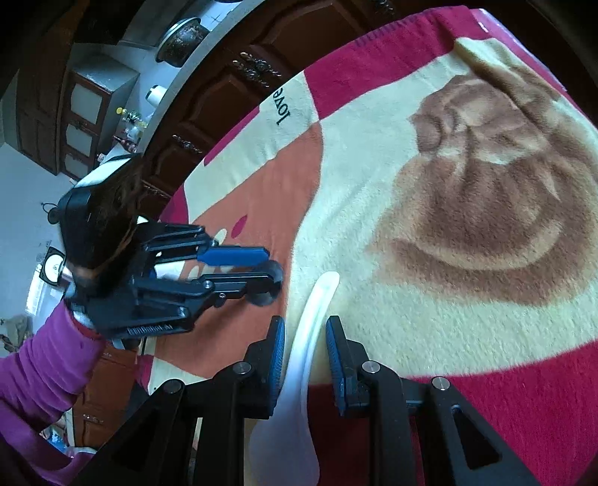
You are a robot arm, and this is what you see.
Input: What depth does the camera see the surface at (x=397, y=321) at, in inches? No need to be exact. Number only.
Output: 4
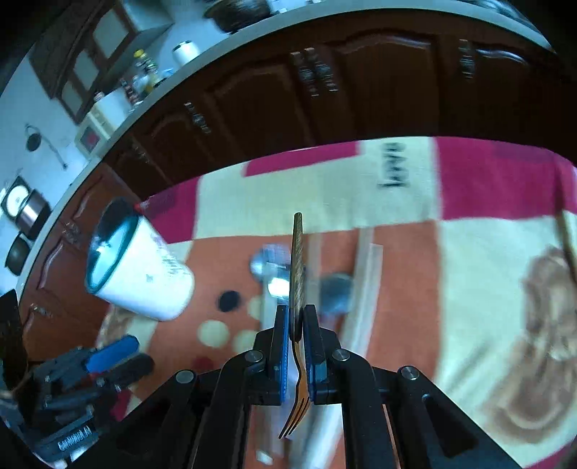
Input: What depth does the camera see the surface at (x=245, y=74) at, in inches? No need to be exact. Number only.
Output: 18
